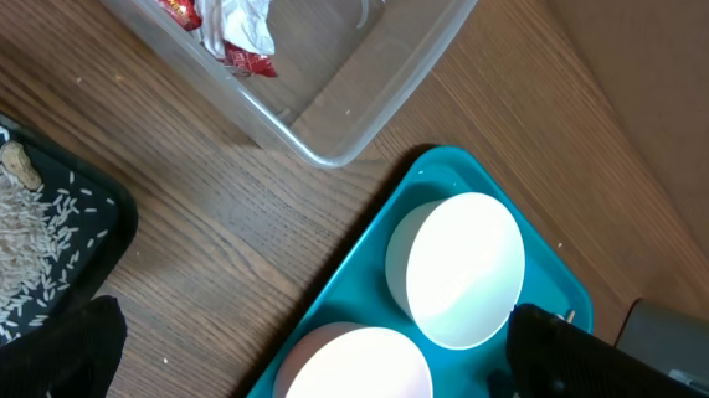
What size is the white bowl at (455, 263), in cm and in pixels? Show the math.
True span ≈ 11.8 cm
Edge pixels: (438, 201), (478, 344)
Apparent span = √((478 − 438)² + (344 − 201)²) = 148 px
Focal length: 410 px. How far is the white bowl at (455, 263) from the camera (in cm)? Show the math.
Distance = focal length × true span / apparent span = 410 × 11.8 / 148 = 32.7 cm
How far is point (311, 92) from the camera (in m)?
0.300
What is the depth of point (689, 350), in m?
0.414
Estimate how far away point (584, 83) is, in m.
0.439
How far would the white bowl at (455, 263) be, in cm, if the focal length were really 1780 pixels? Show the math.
Distance = focal length × true span / apparent span = 1780 × 11.8 / 148 = 141.9 cm
